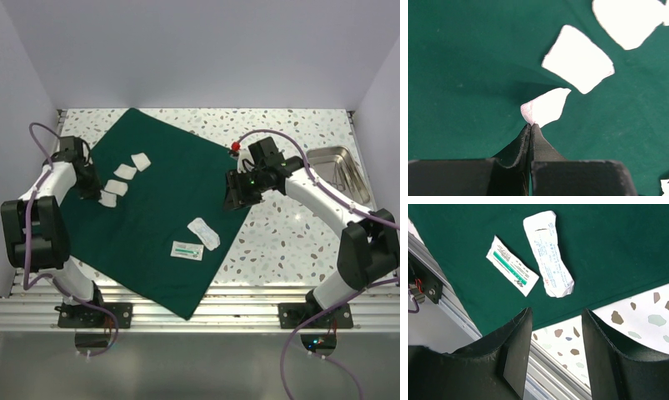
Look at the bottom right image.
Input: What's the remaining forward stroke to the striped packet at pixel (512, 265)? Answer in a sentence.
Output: I'd say 14.1 cm.
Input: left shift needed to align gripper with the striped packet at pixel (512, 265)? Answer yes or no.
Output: Yes
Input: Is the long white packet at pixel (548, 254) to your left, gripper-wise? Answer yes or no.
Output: Yes
